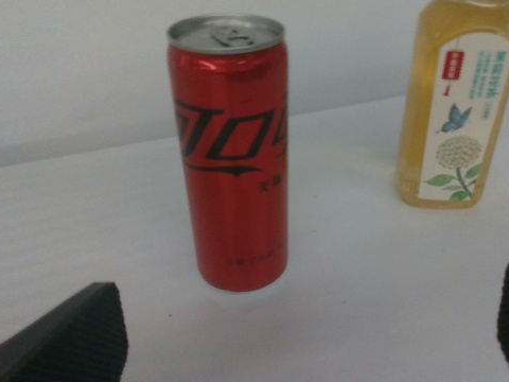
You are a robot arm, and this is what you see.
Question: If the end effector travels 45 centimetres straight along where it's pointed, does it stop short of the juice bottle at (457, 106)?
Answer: no

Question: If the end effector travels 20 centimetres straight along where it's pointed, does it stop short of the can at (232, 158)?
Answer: no

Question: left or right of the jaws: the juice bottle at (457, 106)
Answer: right

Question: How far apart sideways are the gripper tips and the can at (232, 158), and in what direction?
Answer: left: 3.2 centimetres

